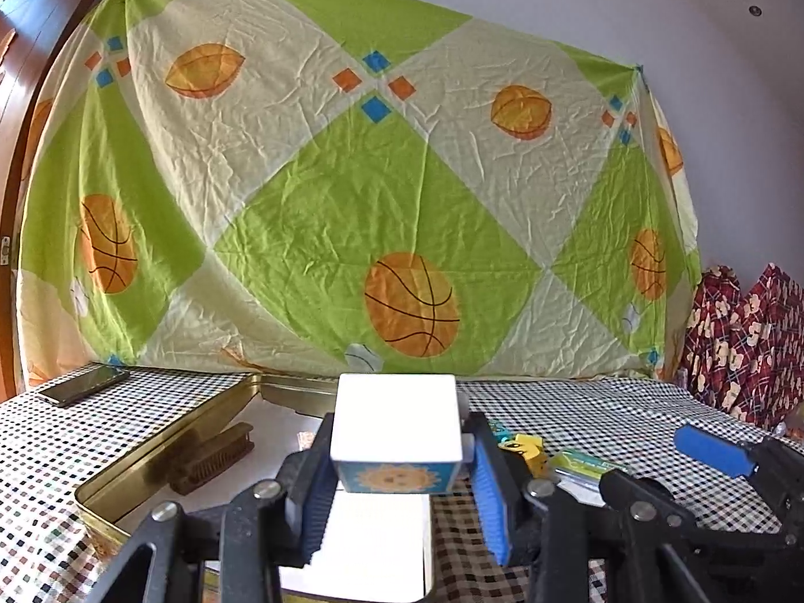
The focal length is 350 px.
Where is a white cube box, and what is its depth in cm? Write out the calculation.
Location: (395, 439)
Opposite edges: (332, 432), (460, 434)
Span in pixels = √((460 - 332)² + (434 - 432)²) = 128 px
Physical span ≈ 3.8 cm
Depth = focal length × physical span / span in pixels = 350 × 3.8 / 128 = 10.4 cm
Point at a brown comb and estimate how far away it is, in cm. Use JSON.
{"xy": [200, 465], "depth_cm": 22.3}
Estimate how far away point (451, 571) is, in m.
0.177
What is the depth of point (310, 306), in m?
0.512
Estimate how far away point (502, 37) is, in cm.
50.1
